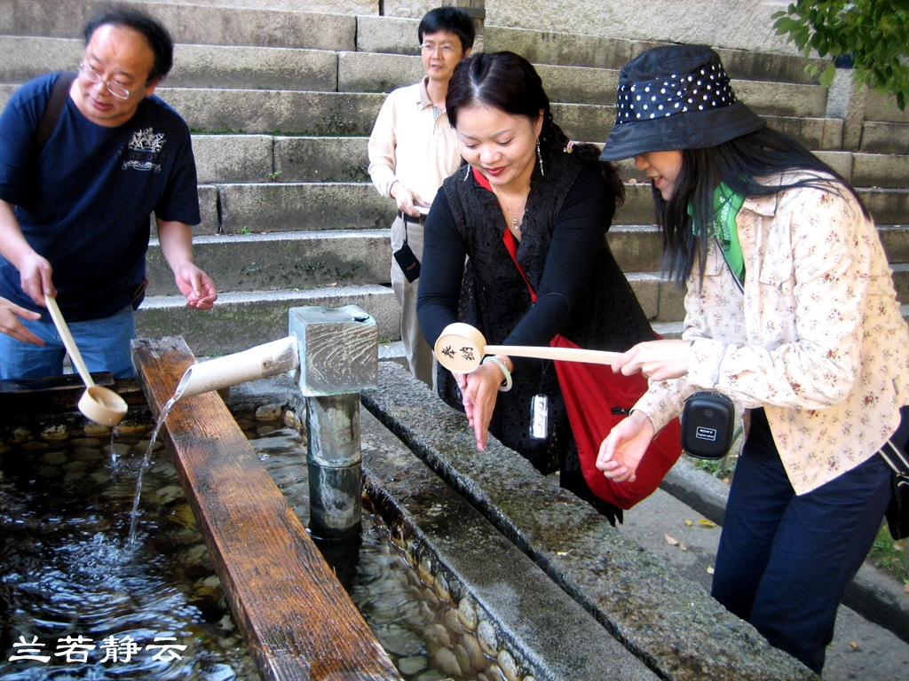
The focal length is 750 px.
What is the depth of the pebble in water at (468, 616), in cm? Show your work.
Edge pixels: (464, 597), (470, 631)
True size ≈ 7.2 cm
Size in the image = √((470 − 464)² + (631 − 597)²) = 35 px
Distance = focal length × true size ÷ size in the image = 750 × 7.2 ÷ 35 = 154.3 cm
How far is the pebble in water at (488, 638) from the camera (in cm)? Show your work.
Edge pixels: (481, 621), (495, 656)
True size ≈ 7.8 cm
Size in the image = √((495 − 481)² + (656 − 621)²) = 38 px
Distance = focal length × true size ÷ size in the image = 750 × 7.8 ÷ 38 = 153.9 cm
